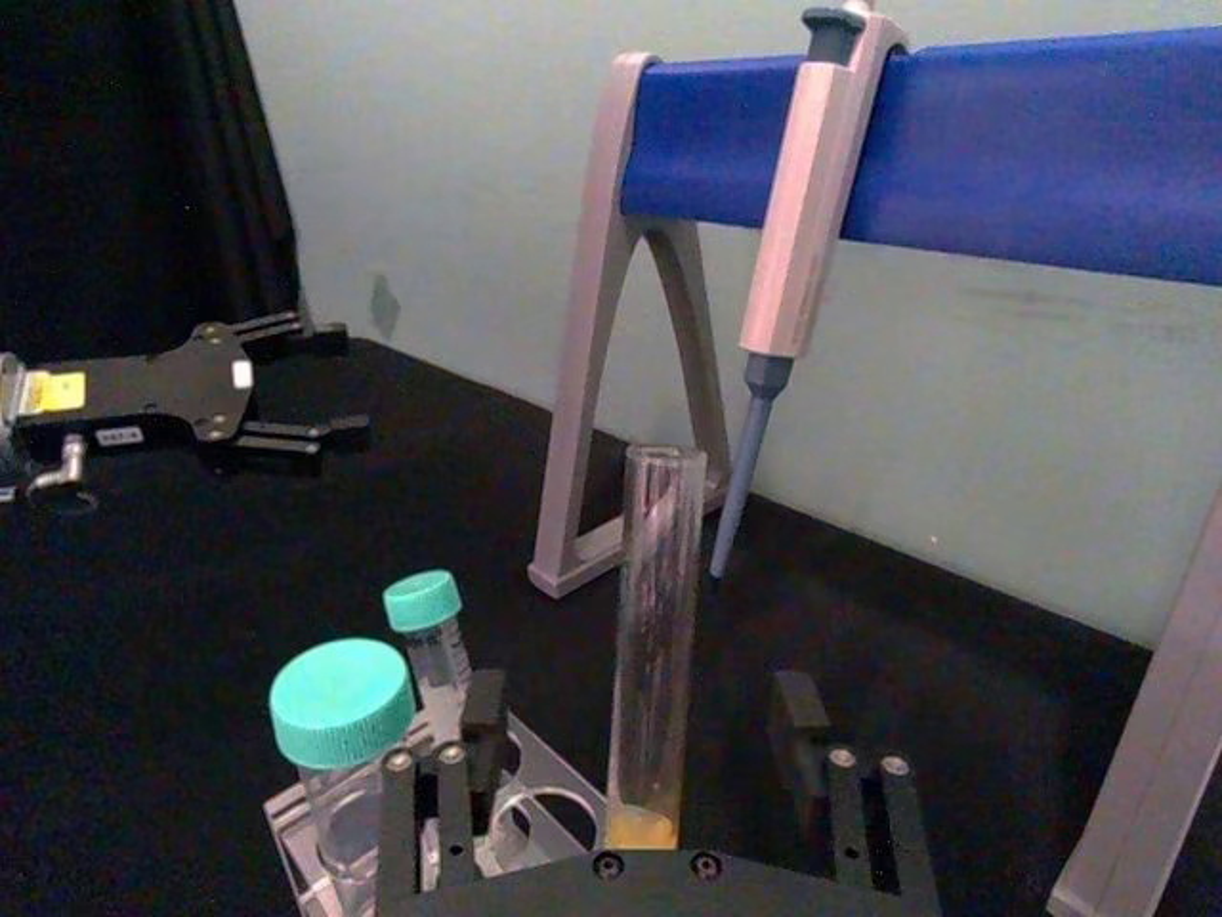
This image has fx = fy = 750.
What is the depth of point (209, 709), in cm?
34.9
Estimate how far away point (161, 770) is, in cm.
31.7
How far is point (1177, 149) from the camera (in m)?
0.210
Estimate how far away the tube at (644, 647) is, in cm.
17.2
